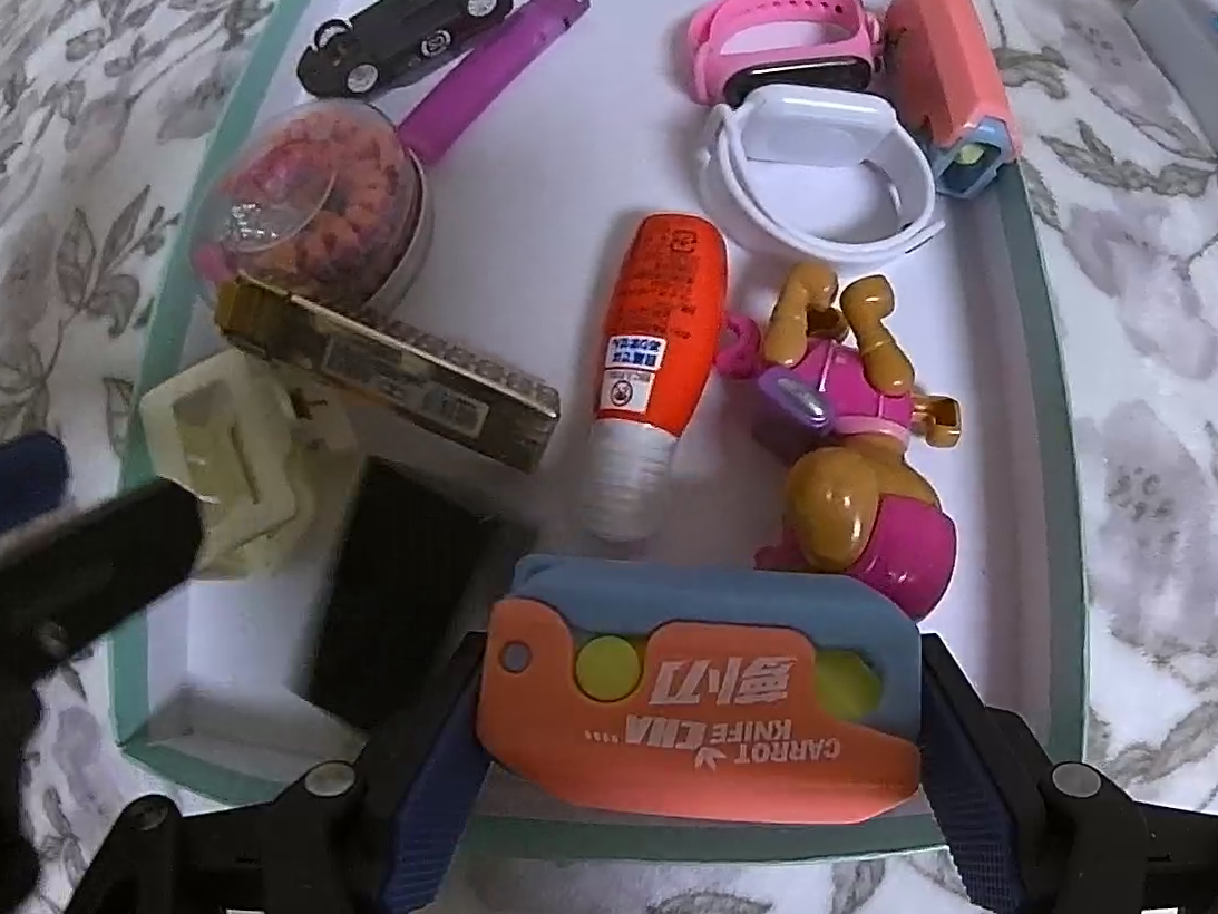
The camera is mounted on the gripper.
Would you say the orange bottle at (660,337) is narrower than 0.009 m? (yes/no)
No.

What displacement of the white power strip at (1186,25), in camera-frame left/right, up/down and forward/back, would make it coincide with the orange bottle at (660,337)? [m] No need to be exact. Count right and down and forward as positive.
[-0.21, +0.16, -0.04]

